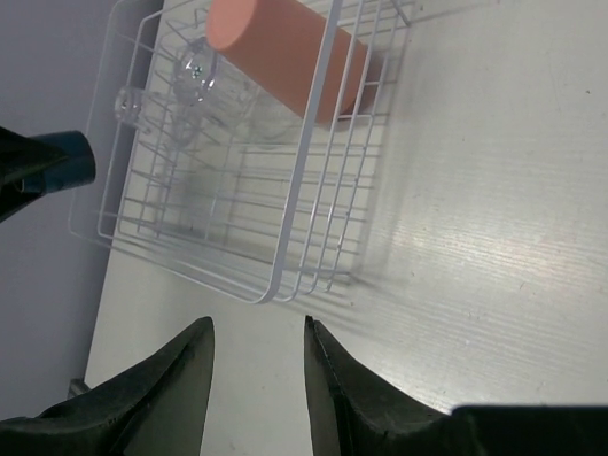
1. In this image, is the dish rack near 257,218 less than 20 cm from the tips of the fingers? Answer yes or no.
No
2. how far ahead along the gripper direction is the salmon-pink tumbler near 270,39
Around 27.2 cm to go.
3. Hey, is the hand aimed at the salmon-pink tumbler near 270,39 to within about 4 cm? Answer yes or no.
Yes
